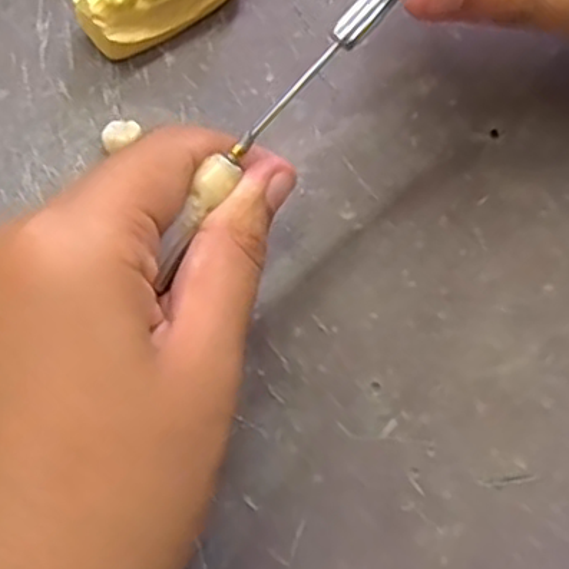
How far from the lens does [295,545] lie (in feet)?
0.723

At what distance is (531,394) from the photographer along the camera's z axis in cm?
23.6

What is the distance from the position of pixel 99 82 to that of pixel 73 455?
0.136 metres

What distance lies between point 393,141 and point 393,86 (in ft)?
0.059

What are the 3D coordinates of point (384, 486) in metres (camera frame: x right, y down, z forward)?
(0.027, 0.054, 0.227)

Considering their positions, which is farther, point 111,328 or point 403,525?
point 403,525

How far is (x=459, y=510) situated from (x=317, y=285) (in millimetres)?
71

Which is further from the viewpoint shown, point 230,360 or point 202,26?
point 202,26

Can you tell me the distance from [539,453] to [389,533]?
0.154ft

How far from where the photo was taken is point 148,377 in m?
0.153

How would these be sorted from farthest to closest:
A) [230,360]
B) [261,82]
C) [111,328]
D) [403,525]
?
[261,82]
[403,525]
[230,360]
[111,328]

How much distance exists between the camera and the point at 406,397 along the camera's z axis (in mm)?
232

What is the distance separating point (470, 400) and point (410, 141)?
7.7 centimetres

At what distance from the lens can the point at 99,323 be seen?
0.482 feet

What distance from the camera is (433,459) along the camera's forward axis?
22.9 cm

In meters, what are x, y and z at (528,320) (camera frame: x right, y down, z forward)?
(0.069, 0.010, 0.240)

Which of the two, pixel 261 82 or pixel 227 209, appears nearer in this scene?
pixel 227 209

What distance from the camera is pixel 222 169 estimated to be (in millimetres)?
184

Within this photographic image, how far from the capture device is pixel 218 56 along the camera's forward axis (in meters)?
0.249

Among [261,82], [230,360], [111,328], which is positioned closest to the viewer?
[111,328]

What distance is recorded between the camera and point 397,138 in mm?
249

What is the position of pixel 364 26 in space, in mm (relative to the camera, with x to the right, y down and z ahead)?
(18, -57, 181)

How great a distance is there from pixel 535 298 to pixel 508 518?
61 millimetres
